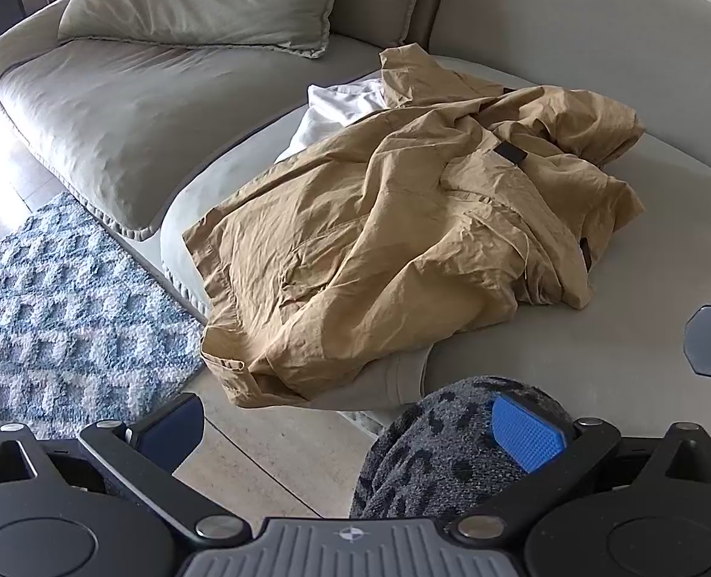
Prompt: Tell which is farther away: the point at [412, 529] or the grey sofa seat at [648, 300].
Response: grey sofa seat at [648, 300]

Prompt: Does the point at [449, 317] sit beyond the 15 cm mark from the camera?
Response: yes

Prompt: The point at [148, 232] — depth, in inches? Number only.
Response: 21.7

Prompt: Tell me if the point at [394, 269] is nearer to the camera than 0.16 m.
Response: no

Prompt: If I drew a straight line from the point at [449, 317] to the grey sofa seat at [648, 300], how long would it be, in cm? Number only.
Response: 22.0

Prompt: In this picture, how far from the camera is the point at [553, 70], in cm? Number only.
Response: 64.9

